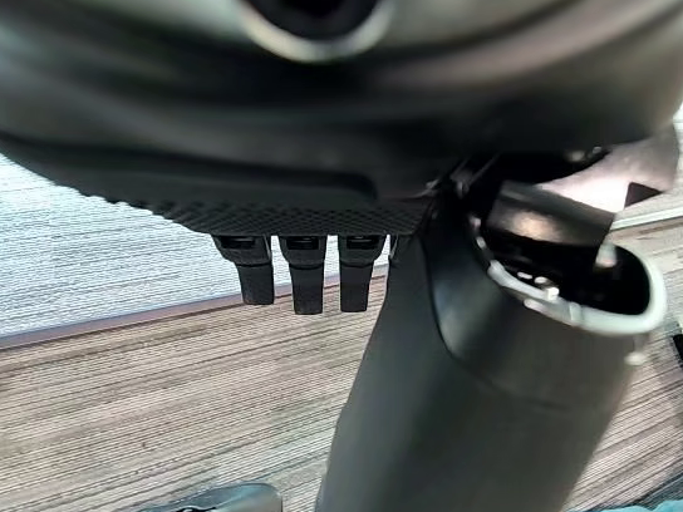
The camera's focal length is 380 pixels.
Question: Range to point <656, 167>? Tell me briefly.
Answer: It's 0.060 m away.

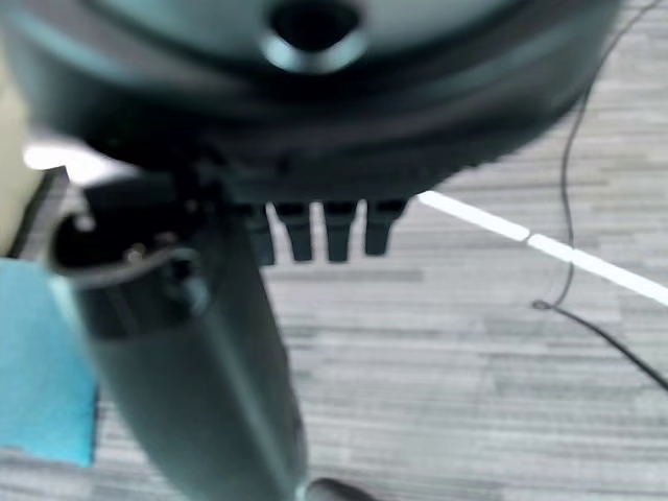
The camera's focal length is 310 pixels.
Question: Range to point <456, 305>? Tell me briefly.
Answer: It's 0.645 m away.

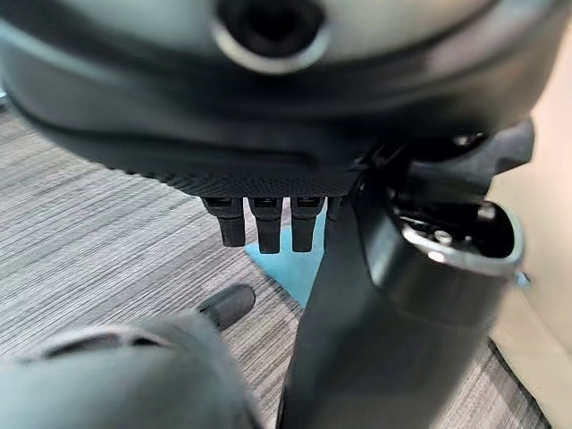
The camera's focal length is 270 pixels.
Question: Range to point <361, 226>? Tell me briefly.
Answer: It's 0.069 m away.

